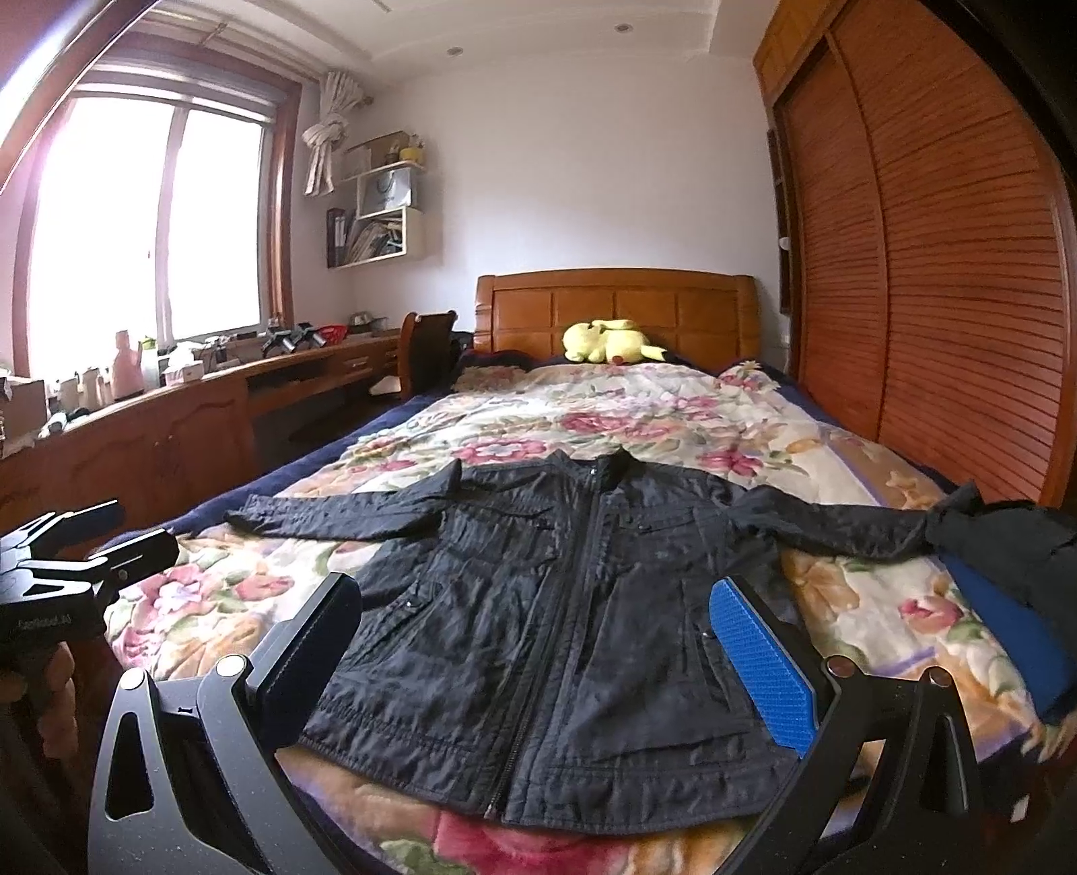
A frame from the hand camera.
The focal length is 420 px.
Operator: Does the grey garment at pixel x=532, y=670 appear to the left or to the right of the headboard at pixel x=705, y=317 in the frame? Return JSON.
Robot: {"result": "left"}
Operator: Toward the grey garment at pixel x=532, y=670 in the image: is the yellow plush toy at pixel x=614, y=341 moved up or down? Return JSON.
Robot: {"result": "down"}
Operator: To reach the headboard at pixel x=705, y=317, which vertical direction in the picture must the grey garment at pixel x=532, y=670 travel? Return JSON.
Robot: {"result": "up"}
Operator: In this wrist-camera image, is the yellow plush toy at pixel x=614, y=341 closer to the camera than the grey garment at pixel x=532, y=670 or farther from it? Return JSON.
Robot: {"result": "farther"}
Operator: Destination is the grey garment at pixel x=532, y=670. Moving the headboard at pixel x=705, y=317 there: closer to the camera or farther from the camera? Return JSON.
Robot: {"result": "closer"}
